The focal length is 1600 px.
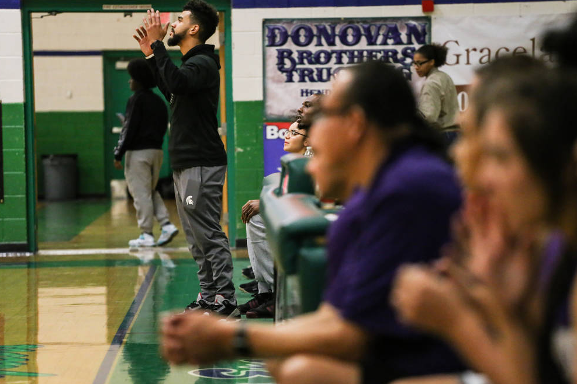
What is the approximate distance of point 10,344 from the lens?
27.7 ft

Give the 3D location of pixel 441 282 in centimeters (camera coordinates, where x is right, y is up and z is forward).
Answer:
(26, -16, 277)

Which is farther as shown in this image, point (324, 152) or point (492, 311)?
point (324, 152)

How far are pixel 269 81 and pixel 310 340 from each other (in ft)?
37.6

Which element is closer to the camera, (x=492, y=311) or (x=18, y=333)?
(x=492, y=311)

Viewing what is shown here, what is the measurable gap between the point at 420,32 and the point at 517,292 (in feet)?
40.2

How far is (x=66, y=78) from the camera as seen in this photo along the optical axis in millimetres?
26249

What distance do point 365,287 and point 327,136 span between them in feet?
1.71

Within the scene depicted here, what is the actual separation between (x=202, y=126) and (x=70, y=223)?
1089cm

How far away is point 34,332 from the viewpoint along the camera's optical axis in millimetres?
8955

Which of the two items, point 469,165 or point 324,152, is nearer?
point 469,165

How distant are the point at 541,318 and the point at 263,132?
1228 centimetres

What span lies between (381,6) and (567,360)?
12265mm

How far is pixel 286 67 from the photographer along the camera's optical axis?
49.0 feet

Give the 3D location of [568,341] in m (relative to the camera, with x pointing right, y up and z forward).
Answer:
(0.49, -0.26, 2.80)

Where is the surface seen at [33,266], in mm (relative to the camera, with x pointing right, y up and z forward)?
(-2151, -633, 13510)

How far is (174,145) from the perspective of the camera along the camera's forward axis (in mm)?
9102

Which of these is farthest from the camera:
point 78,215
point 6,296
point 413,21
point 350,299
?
point 78,215

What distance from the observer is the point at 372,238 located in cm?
344

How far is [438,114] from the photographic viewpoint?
1255cm

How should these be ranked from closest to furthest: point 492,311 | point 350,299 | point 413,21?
point 492,311 → point 350,299 → point 413,21

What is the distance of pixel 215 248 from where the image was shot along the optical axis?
9001mm

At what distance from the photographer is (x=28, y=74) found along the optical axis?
1502 cm
